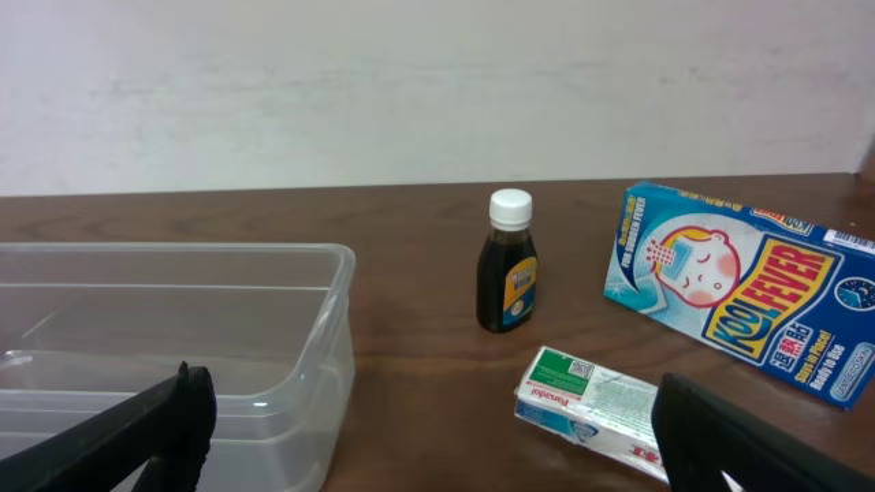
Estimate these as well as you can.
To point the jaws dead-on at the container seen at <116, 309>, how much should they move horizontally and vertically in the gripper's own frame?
9.6 inches left, 4.5 inches down
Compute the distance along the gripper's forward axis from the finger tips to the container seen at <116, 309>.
~8.4 inches
